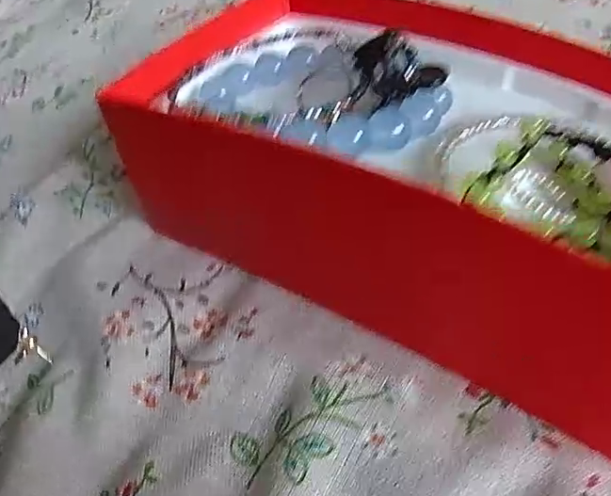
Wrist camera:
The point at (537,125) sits 134 millimeters from the camera.
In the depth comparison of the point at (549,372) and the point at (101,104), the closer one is the point at (549,372).
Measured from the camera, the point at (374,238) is 130 millimeters away.
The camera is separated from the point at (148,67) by 174 millimeters.
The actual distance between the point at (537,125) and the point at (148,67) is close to 114 millimeters.
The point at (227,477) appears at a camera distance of 137 millimeters.
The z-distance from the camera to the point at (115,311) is 176 millimeters.
